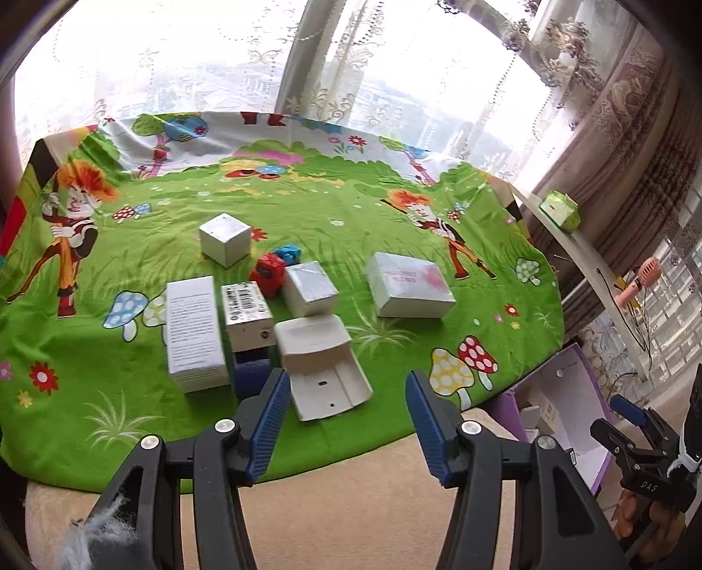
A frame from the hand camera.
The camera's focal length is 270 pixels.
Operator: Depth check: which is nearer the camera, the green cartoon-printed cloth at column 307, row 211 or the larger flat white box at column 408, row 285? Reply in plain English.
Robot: The larger flat white box, by the look of it.
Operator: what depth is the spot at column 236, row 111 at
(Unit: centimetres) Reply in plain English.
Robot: Estimated at 44.0 centimeters.
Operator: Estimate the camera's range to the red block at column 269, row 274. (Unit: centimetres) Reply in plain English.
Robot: Its depth is about 24.2 centimeters.
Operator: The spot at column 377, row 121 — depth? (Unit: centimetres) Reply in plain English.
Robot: Around 57.8 centimeters.
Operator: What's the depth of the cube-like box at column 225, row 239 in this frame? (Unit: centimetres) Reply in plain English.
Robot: The depth is 24.0 centimeters.
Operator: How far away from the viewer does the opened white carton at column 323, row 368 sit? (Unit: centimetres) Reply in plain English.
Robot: Roughly 22.4 centimeters from the viewpoint.
